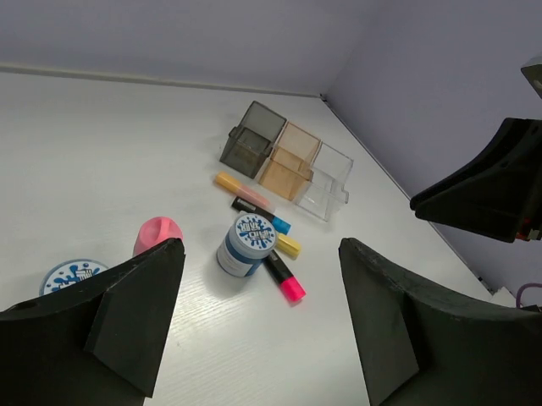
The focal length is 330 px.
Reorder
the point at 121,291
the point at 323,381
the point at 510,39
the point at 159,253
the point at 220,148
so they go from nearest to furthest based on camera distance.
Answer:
the point at 121,291
the point at 159,253
the point at 323,381
the point at 220,148
the point at 510,39

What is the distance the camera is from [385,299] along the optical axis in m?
0.092

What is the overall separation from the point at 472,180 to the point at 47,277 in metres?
0.381

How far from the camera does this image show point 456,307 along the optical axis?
0.069m

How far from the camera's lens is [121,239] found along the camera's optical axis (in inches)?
16.75

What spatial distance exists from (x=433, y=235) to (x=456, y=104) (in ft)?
1.037

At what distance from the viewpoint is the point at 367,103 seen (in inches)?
37.78

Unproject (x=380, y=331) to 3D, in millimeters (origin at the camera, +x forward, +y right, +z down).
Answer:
(97, 32, 36)

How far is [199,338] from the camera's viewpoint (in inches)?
15.36

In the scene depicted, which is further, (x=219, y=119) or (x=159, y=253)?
(x=219, y=119)

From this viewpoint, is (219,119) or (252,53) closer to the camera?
(219,119)

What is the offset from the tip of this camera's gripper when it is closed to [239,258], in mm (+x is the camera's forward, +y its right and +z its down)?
(288, -39, 50)

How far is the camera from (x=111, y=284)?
0.090 metres

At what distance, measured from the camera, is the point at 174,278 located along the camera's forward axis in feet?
0.448

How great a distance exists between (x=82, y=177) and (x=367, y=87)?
2.600 feet

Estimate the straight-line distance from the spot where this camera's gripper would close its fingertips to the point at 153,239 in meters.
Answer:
0.187

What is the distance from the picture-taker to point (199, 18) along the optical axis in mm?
665

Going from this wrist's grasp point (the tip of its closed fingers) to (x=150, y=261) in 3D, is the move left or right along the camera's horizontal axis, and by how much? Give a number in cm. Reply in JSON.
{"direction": "left", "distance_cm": 3.6}

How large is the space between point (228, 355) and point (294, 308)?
0.124 m

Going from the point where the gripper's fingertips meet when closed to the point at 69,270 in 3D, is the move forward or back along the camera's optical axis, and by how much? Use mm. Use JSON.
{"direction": "forward", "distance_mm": 159}

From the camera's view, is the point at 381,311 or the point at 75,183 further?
the point at 75,183

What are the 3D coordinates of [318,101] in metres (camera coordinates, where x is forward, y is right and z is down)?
(0.983, 0.136, -0.315)

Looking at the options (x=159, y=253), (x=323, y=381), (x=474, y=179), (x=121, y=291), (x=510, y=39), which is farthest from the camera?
(x=510, y=39)

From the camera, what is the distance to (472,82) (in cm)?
74.7

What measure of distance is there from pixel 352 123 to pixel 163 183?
68.1 centimetres

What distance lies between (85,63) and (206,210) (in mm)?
390

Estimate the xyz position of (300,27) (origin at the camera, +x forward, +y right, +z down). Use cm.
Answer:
(80.9, 6.6, -44.4)
